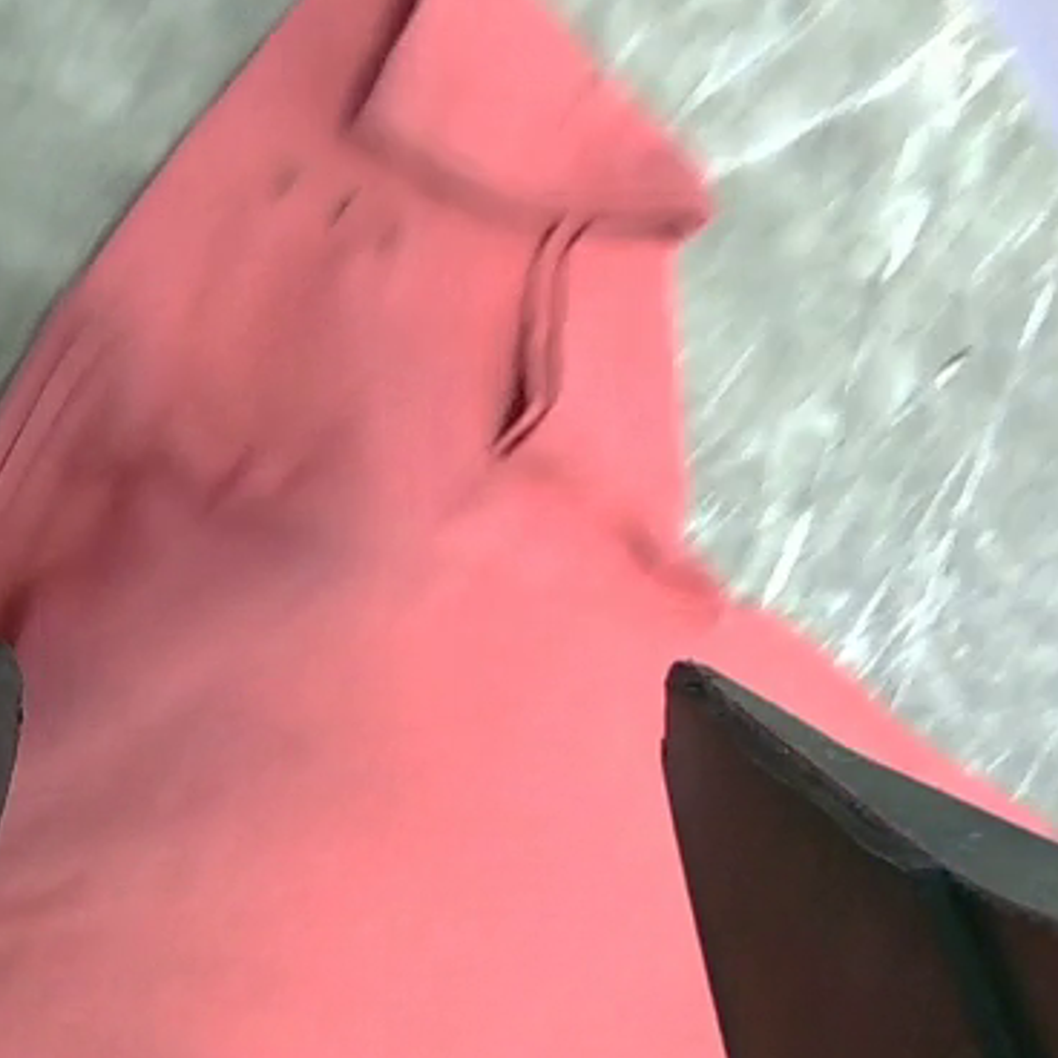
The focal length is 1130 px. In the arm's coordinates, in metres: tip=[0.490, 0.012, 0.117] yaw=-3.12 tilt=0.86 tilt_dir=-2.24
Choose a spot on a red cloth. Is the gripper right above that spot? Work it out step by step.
Red cloth: pixel (317, 510)
Where the gripper would land: (63, 529)
Gap right in the picture: about 0.060 m
Gap up in the picture: about -0.003 m
Picture right, in the arm's axes = (cos(yaw), sin(yaw)) = (cos(-3.12), sin(-3.12)) = (-1.000, -0.022)
Picture up, in the arm's axes = (-sin(yaw), cos(yaw)) = (0.022, -1.000)
Move = gap right * picture right + gap up * picture up = 0.060 * (-1.000, -0.022) + (-0.003) * (0.022, -1.000) = (-0.060, 0.002) m
Target = tip + move = (0.490, 0.012) + (-0.060, 0.002) = (0.430, 0.014) m
Length of the move = sqrt((-0.060)^2 + 0.002^2) = 0.060 m
Lined up (within 0.02 m)? 0.060 >= 0.02, so no
